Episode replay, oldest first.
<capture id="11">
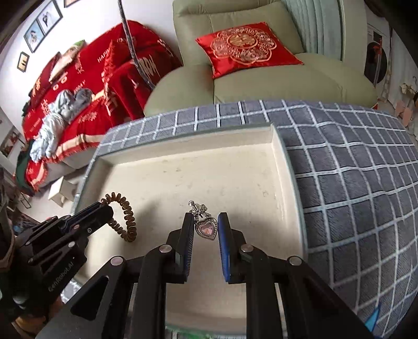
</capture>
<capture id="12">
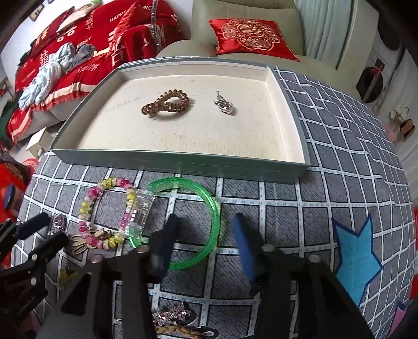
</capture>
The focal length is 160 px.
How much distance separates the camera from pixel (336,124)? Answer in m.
0.186
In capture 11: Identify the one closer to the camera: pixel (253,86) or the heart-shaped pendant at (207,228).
heart-shaped pendant at (207,228)
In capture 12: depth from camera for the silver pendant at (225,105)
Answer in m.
0.185
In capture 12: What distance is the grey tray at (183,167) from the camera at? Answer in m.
0.134
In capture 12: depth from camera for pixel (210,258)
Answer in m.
0.112
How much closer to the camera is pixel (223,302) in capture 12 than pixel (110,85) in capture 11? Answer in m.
0.452
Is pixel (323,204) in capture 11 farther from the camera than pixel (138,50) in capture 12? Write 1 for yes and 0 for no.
0
